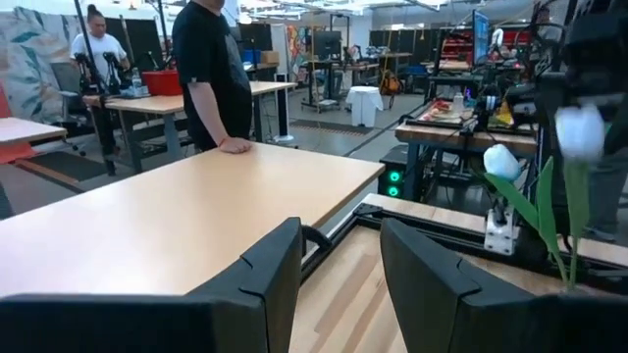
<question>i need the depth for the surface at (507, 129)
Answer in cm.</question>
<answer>155.9</answer>
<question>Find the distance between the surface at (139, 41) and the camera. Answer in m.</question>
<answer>3.782</answer>
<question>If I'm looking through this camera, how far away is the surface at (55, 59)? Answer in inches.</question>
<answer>157.2</answer>
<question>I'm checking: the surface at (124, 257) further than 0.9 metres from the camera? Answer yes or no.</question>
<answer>No</answer>
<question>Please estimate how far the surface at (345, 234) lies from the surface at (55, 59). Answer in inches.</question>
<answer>195.7</answer>
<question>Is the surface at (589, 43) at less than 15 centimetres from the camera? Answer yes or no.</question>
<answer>No</answer>
